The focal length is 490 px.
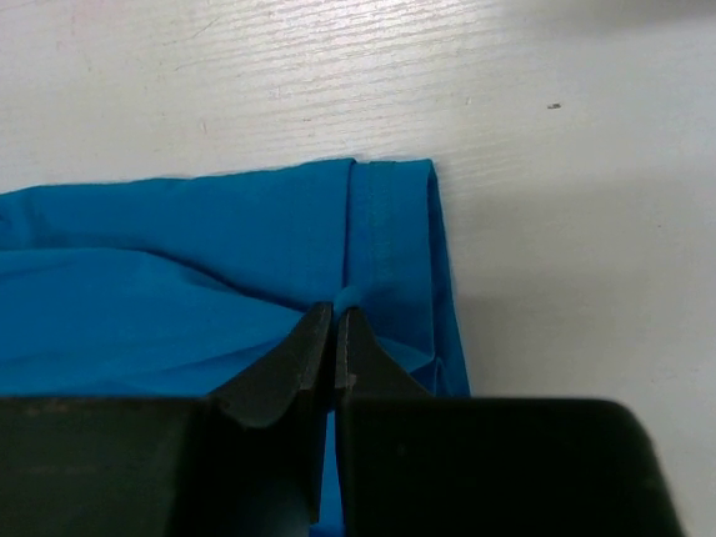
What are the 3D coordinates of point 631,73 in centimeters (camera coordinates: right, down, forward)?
(9.0, -6.4, 15.8)

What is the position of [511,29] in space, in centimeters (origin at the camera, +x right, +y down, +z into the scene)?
(5.1, -8.0, 16.1)

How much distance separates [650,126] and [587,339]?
0.259 feet

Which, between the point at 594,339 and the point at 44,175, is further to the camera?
the point at 44,175

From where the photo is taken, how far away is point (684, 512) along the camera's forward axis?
199 mm

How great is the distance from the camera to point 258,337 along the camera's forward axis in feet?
0.63

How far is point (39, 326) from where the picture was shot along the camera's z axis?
0.21 m

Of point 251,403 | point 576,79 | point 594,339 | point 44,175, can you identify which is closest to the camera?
point 251,403

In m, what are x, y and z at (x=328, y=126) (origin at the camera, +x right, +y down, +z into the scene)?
(-0.011, -0.053, 0.182)

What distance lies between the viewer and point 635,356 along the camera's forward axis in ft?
0.61

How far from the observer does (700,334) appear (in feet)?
0.58

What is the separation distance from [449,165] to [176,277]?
0.373 feet

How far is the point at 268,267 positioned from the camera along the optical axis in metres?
0.19

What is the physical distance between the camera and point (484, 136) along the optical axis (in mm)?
173

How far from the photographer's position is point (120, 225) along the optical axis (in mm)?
201

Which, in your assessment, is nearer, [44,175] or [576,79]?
[576,79]

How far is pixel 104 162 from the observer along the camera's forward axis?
0.20 m

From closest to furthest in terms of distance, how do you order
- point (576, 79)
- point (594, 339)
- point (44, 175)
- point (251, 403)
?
point (251, 403)
point (576, 79)
point (594, 339)
point (44, 175)

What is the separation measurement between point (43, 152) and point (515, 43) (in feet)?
0.64

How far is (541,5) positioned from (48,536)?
18.2 cm

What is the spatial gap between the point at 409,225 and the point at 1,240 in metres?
0.18

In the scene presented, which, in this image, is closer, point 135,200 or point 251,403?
point 251,403

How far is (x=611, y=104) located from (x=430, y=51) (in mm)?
63
